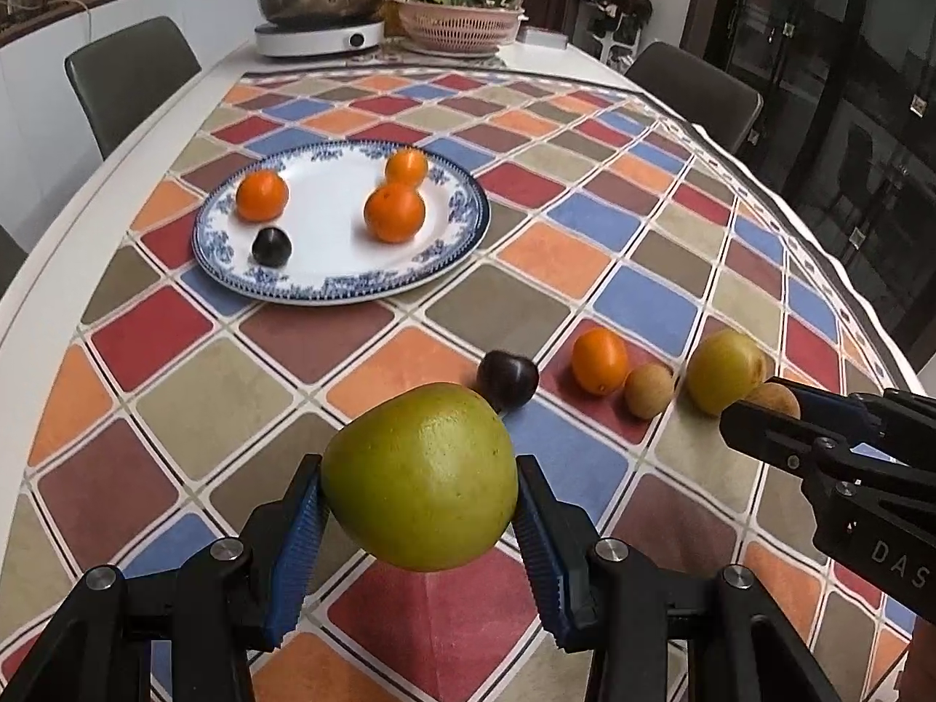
If a vertical crop line were drawn between the green pear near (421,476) and the small brown fruit near (772,397), which side, left or right, should you keep to retain the small brown fruit near (772,397)?
right

Would a gripper moving from the green pear to the yellow fruit near (728,364) need to go rightward in the frame?
yes

If the small brown fruit near (772,397) were shoved to the left across the picture, would it head toward the middle or the edge?
the middle

Would the camera flash's light be weaker by the time it reached the small brown fruit near (772,397) than at the yellow fruit near (728,364)?
no

